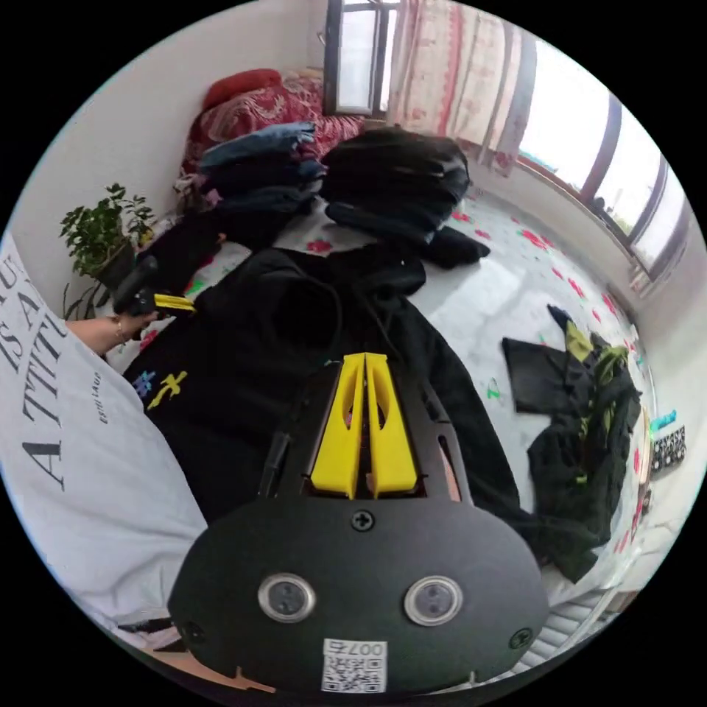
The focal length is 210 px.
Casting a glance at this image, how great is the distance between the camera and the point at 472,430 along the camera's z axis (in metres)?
0.36

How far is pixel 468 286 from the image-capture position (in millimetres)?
572

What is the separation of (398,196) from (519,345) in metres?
0.53

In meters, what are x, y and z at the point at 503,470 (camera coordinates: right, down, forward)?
(0.309, 0.224, 0.320)

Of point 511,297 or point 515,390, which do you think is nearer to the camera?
point 515,390

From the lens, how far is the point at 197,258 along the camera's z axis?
543 millimetres

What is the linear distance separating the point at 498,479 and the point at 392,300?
0.45 m

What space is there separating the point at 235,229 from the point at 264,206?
5.75 inches

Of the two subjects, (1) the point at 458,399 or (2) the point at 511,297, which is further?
(2) the point at 511,297

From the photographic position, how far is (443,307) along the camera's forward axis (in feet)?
1.71

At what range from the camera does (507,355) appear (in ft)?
1.50

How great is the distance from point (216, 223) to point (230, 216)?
2.32 inches

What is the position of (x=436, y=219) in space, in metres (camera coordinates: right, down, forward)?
(0.225, -0.378, 0.452)

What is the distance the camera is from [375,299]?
1.464 ft

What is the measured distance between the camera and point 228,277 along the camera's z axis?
0.50m

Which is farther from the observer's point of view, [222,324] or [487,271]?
[487,271]

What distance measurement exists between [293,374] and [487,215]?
4.716 feet

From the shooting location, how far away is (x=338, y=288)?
1.528 feet

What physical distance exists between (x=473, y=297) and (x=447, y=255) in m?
0.16

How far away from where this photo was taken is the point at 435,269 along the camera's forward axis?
0.60 meters

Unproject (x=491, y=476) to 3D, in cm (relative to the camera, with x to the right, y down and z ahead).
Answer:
(27.8, 23.1, 31.9)
